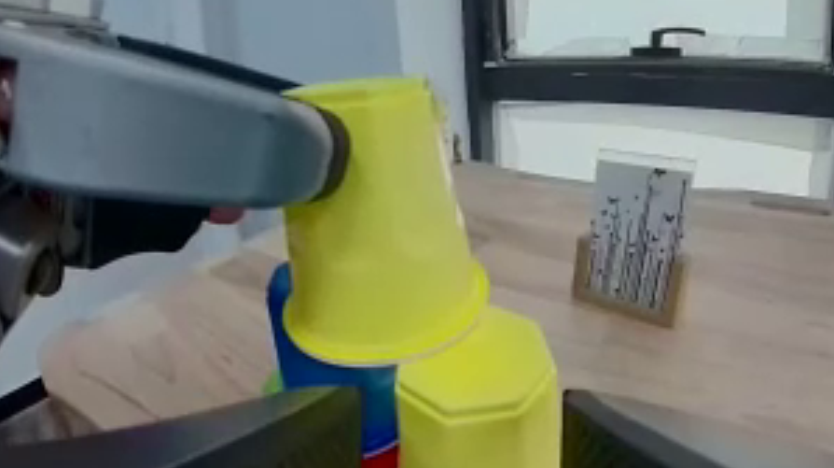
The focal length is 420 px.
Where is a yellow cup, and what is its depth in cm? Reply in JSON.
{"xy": [390, 281], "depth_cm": 11.5}
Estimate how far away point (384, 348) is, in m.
0.114
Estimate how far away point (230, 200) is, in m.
0.089
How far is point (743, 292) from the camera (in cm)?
36.8
